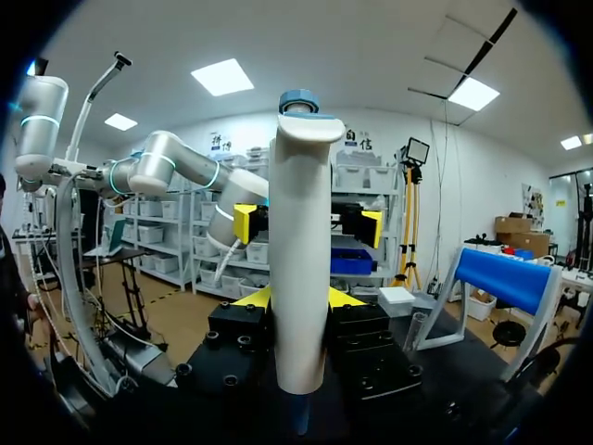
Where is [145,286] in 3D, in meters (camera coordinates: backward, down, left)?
(-1.967, 0.987, 2.191)

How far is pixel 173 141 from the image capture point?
1.510 feet

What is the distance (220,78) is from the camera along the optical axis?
1.692 metres

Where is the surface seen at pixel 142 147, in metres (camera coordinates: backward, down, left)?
(-2.985, -1.487, 3.419)

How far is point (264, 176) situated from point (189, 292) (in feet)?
5.919

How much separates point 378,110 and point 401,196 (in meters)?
1.440

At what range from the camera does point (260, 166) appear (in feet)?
6.518

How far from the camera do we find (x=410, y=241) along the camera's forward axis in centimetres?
216.9

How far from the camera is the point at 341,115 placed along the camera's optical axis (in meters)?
2.415

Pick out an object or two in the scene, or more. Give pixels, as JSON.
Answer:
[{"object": "pipette", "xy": [302, 250]}]

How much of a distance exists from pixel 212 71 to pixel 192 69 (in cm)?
25.6

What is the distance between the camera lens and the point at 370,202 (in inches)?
69.42

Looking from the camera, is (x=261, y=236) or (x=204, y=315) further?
(x=261, y=236)

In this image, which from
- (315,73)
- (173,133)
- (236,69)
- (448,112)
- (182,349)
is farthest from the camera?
(173,133)

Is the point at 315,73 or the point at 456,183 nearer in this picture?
the point at 315,73

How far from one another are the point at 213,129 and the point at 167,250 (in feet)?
6.530

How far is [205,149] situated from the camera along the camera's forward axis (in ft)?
8.895

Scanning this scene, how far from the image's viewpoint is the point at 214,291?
2.104 m
